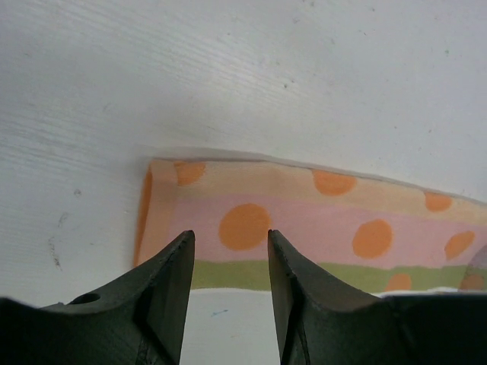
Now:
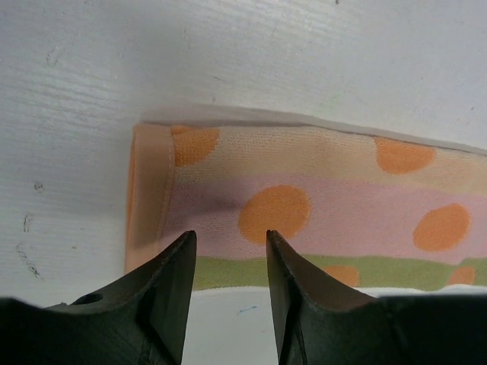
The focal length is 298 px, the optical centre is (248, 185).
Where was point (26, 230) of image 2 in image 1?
[59, 227]
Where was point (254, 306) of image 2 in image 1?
[225, 310]
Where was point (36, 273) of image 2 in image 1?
[58, 264]
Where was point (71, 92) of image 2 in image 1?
[113, 130]
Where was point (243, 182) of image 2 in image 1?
[222, 199]
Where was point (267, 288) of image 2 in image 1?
[237, 293]
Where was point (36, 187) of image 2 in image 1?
[76, 193]
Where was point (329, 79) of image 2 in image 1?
[282, 132]
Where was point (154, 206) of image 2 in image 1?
[157, 212]
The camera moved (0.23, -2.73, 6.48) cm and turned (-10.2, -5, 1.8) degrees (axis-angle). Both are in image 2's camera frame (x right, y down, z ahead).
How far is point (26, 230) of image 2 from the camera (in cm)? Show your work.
In image 1: (59, 227)
Lens distortion: small
Corrected for the turn = (59, 227) rotated by (10.2, 5, -1.8) degrees = (96, 178)
Disparity in x = 96 - 26 = 70 px
Pixels from centre = 96 - 248 = -152 px
Depth = (focal length * move right - pixels from centre * move ahead) / disparity = (298 * 0.23 - (-152) * 6.48) / 70 = (68.54 - (-984.96)) / 70 = 1053.5 / 70 = 15.1 cm
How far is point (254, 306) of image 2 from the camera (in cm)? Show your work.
In image 1: (225, 310)
Lens distortion: small
Corrected for the turn = (225, 310) rotated by (10.2, 5, -1.8) degrees = (255, 251)
Disparity in y = 251 - 306 = -55 px
Pixels from centre = 251 - 185 = 66 px
Depth = (focal length * move down - pixels from centre * move ahead) / disparity = (298 * (-2.73) - 66 * 6.48) / (-55) = (-813.54 - 427.68) / (-55) = -1241.22 / (-55) = 22.6 cm
